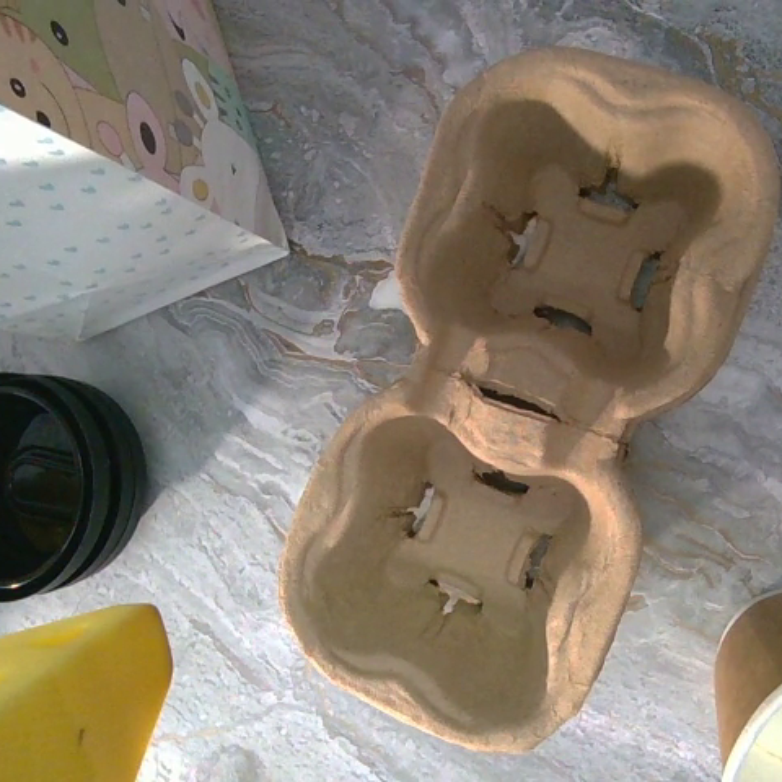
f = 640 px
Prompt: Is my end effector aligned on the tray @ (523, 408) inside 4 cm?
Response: Yes.

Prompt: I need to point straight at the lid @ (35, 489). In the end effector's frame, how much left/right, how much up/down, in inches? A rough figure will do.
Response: 8 in to the left, 3 in down.

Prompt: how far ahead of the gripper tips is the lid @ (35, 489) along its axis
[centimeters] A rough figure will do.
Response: 16 cm.

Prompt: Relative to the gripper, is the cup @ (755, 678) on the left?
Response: No.

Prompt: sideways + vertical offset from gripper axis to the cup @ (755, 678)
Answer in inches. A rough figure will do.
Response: 3 in to the right, 3 in down.

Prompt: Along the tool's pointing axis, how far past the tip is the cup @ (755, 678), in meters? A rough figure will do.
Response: 0.05 m.

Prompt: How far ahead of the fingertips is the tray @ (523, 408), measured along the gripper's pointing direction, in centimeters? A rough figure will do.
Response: 10 cm.

